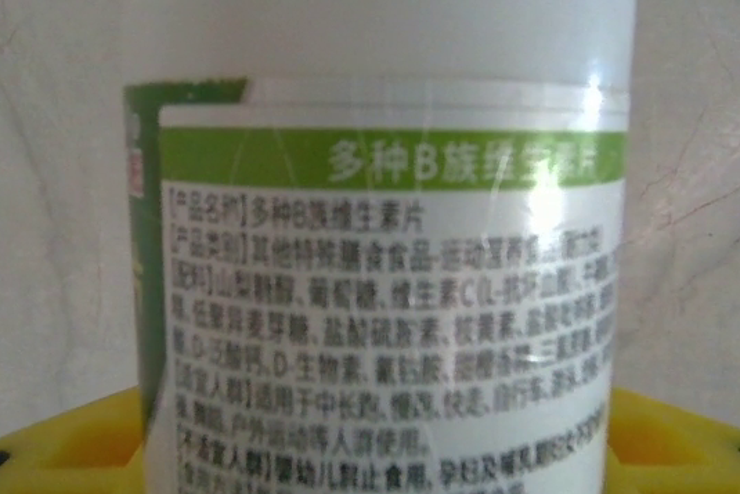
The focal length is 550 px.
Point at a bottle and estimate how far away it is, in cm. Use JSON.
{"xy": [379, 43], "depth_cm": 4.5}
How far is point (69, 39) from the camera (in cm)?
14.1
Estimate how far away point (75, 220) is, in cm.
17.0
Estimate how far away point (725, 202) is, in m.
0.130
